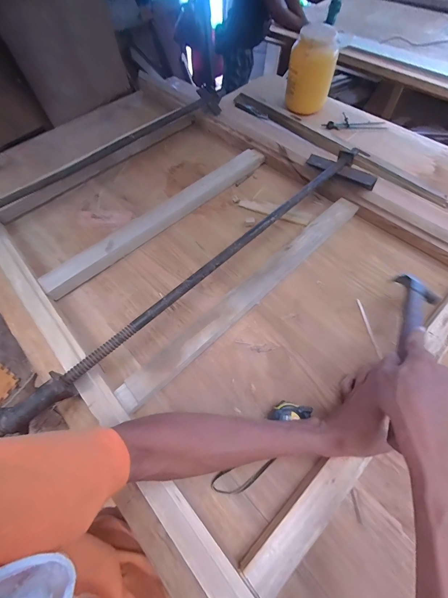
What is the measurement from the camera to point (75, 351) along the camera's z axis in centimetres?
49.7

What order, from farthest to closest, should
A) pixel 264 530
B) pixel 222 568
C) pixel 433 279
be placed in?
pixel 433 279 > pixel 264 530 > pixel 222 568

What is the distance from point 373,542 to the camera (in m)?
0.351

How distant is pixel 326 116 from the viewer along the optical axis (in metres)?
1.032

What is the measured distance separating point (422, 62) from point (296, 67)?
1.432 m

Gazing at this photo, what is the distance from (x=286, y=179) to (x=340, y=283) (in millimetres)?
324

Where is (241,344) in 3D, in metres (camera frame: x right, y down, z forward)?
(0.033, 0.086, 0.492)

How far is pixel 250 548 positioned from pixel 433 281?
57.5 centimetres

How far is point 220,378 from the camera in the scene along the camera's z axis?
463 millimetres

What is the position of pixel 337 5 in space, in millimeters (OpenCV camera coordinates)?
(773, -1985, 1788)

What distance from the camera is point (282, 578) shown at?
12.45 inches

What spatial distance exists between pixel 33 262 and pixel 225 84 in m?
2.413

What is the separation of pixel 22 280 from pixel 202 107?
2.265 feet

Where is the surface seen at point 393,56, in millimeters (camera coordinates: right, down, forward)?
(1047, -1496, 1625)

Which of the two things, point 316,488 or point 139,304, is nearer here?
point 316,488

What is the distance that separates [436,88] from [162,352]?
2492 mm

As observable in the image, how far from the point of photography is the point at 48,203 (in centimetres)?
72.4

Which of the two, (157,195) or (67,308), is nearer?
(67,308)

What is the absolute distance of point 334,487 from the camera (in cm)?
35.5

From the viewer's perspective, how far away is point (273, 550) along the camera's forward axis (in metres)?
0.328

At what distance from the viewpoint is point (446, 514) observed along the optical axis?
208mm

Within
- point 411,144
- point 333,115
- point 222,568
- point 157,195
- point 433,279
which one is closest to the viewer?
point 222,568

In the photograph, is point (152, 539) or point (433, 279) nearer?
point (152, 539)
